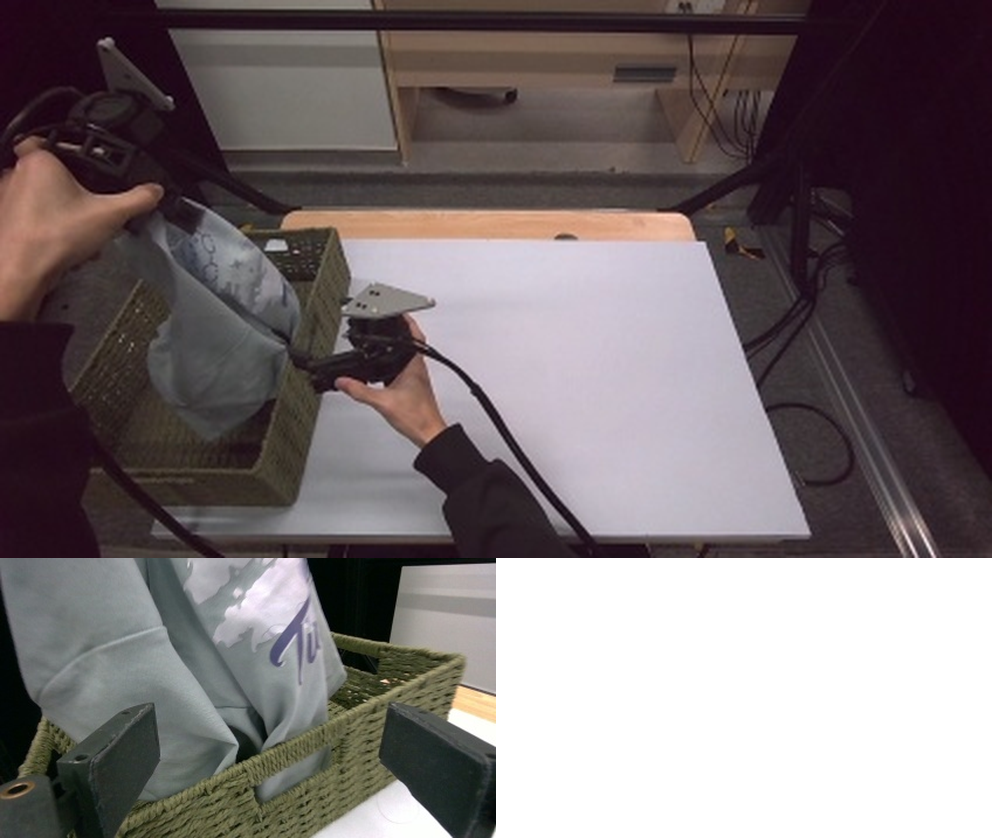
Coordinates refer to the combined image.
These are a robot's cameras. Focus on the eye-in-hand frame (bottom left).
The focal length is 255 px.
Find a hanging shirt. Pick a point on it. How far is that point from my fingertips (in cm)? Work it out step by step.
Where the fingertips would meet: at (267, 717), depth ≈ 11.2 cm
Hanging shirt: at (177, 663), depth ≈ 14.3 cm
Ahead = object depth − fingertip depth = 14.3 − 11.2 = 3.1 cm
Right of the fingertips ≈ -4.8 cm
Down from the fingertips ≈ -2.8 cm
Distance = √(ahead² + right² + down²) = √(3.1² + (-4.8)² + (-2.8)²) = 6.4 cm
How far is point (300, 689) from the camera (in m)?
0.164
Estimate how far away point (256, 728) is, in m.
0.178
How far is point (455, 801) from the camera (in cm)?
6.6
